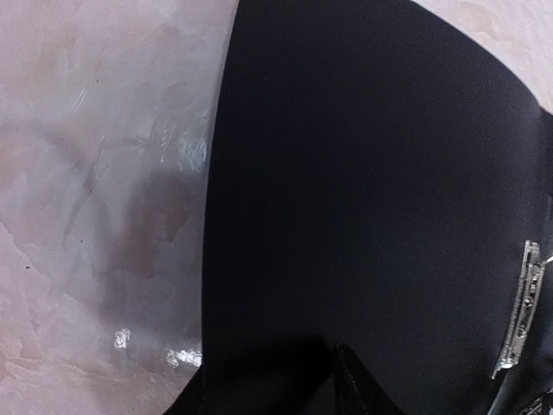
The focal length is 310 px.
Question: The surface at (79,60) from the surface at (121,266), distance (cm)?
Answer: about 9.0 cm

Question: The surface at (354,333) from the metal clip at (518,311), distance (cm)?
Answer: about 13.9 cm

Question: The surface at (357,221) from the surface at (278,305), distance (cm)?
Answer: about 4.7 cm

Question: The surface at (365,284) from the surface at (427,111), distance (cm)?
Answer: about 8.9 cm

